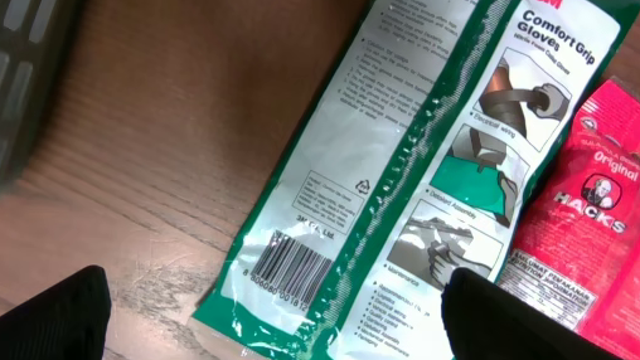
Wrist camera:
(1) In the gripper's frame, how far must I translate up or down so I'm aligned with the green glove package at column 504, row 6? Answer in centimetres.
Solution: up 4.2 centimetres
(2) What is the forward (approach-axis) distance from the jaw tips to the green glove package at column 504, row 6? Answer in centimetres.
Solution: 16.6 centimetres
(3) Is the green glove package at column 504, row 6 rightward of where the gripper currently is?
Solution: yes
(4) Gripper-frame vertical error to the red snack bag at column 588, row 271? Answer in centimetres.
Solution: down 7.8 centimetres
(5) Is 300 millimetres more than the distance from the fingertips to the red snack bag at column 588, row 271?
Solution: yes
